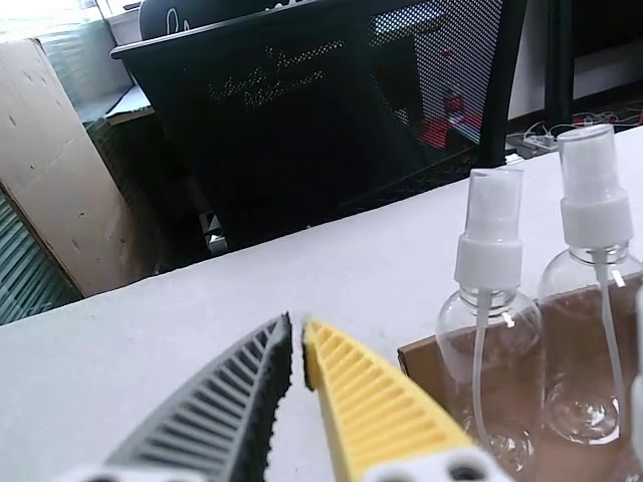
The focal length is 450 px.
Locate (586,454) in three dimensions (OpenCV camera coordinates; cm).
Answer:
(12.7, 10.3, 21.9)

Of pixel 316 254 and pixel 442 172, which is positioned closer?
pixel 316 254

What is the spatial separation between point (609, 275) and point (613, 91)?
93.21 inches

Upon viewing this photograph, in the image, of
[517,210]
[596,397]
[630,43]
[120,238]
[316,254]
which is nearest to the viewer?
[517,210]

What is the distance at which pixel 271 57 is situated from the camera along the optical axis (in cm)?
53.6

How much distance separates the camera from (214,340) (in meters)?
0.37

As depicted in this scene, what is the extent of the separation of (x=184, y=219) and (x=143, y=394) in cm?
152.2

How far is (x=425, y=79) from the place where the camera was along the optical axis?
600 millimetres

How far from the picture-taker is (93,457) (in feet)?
0.98

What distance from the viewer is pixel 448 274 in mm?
362

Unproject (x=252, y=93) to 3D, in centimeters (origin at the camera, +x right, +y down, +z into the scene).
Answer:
(-8.7, -18.4, 56.3)

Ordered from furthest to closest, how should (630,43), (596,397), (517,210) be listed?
(630,43)
(596,397)
(517,210)

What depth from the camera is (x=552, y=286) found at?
19.6 centimetres

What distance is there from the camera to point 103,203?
4.310ft

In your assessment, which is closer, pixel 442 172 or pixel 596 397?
pixel 596 397

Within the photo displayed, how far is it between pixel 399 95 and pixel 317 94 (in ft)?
0.36

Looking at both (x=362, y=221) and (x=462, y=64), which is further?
(x=462, y=64)

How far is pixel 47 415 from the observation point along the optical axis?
0.34 meters

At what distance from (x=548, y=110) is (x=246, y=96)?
1931mm

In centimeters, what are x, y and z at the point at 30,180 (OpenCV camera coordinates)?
(-65.8, -13.9, 102.4)

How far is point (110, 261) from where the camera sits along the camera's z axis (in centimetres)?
123.8

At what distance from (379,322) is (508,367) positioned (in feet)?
0.52

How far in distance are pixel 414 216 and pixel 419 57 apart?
0.25 metres
